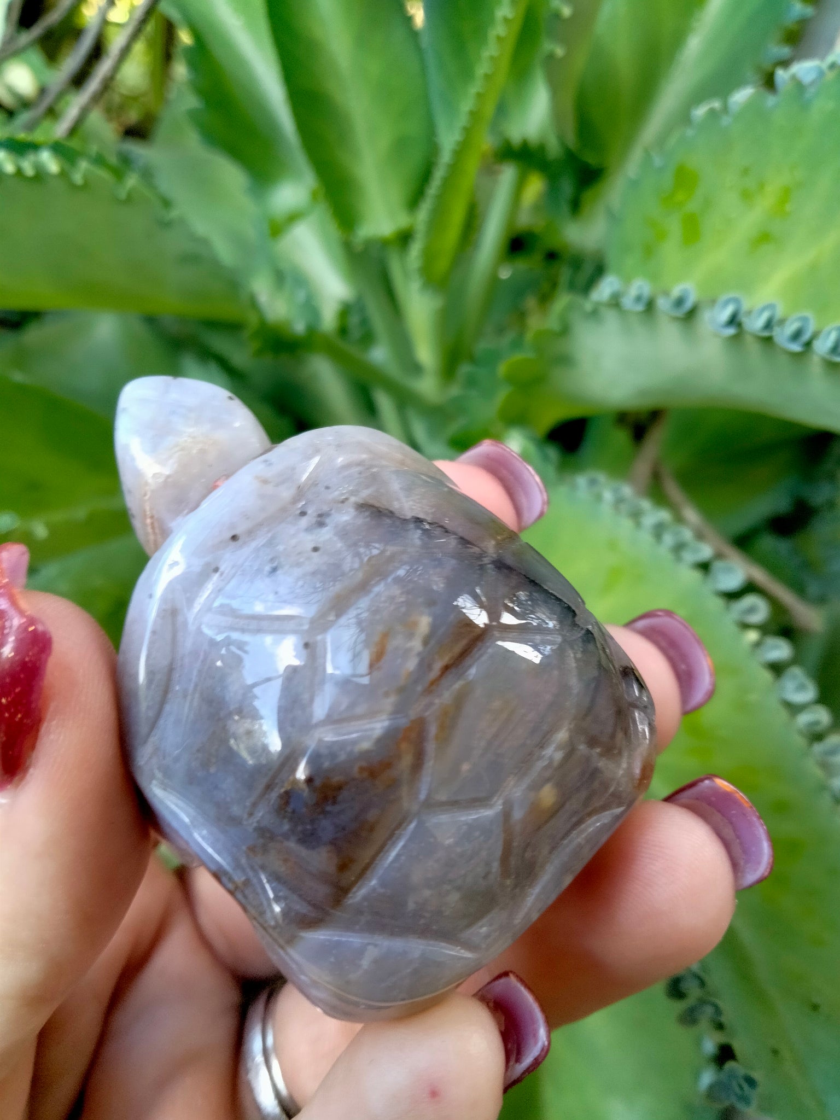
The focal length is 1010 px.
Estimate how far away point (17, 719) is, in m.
0.106
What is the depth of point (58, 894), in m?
0.107
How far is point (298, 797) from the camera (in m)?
0.109
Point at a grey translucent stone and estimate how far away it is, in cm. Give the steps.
Pixel: (375, 719)
Opposite edges: (241, 468), (496, 952)
Span in pixels = √((496 − 241)² + (952 − 468)²) = 547 px
Real span ≈ 6.1 cm
Depth = focal length × real span / span in pixels = 1010 × 6.1 / 547 = 11.3 cm
